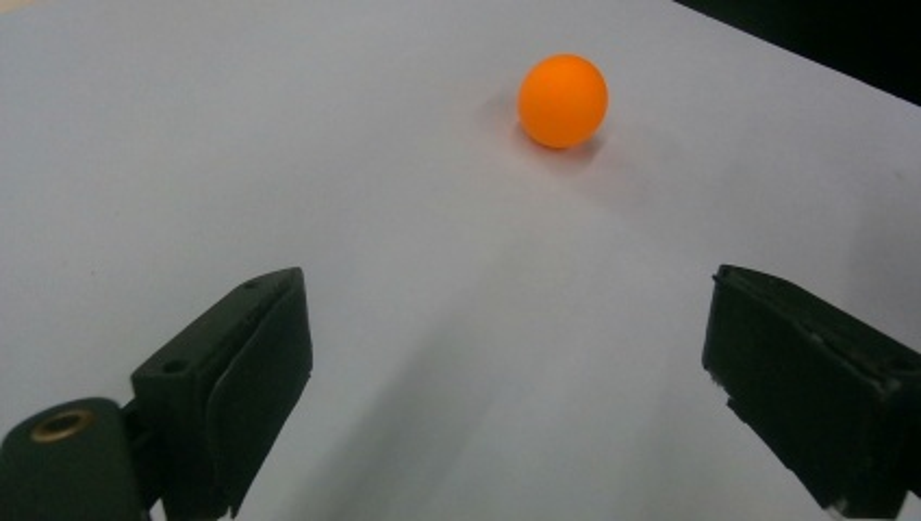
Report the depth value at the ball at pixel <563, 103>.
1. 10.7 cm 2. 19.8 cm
2

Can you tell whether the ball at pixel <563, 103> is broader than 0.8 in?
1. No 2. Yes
2

